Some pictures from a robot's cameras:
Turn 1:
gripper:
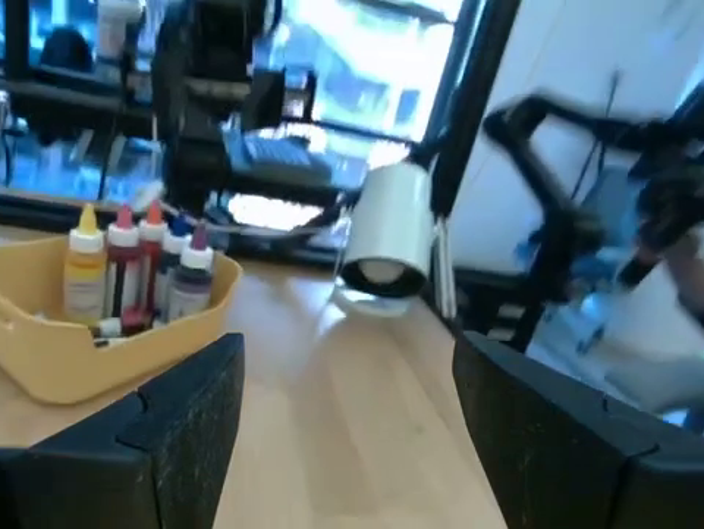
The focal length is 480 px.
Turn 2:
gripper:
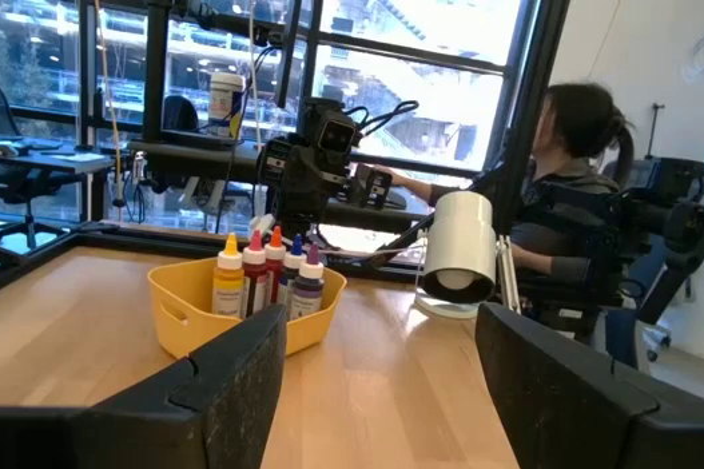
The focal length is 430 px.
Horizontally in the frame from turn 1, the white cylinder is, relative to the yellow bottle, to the right.
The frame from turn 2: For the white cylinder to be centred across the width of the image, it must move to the left.
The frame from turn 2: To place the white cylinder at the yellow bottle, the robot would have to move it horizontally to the left in the image.
